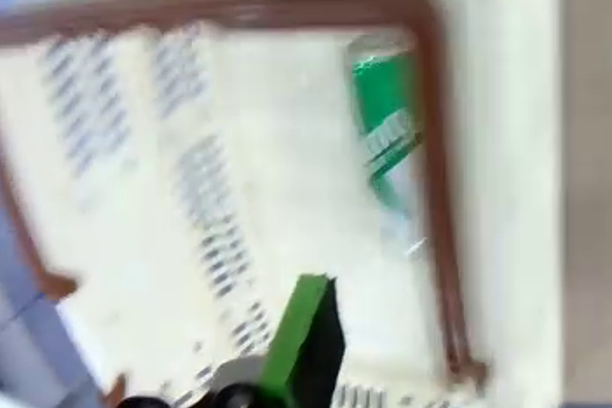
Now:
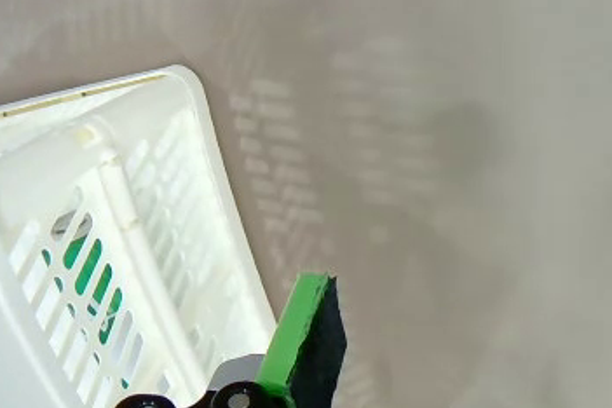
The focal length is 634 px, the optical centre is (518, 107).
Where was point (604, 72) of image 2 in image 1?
out of view
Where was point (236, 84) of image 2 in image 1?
out of view
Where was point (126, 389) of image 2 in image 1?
[483, 185]
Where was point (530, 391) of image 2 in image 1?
out of view
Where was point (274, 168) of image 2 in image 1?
[604, 13]
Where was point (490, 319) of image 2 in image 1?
out of view
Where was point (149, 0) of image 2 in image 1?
out of view
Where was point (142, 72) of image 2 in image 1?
out of view
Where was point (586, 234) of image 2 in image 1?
out of view
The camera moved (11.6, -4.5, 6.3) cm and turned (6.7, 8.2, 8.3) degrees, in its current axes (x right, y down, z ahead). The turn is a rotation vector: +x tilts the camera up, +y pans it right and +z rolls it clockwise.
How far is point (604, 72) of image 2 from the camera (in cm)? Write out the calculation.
Same point in image 1: out of view, so can't triangulate
Estimated depth ≈ 28.8 cm
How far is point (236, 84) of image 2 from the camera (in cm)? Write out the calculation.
Same point in image 1: out of view, so can't triangulate
Estimated depth ≈ 29.1 cm
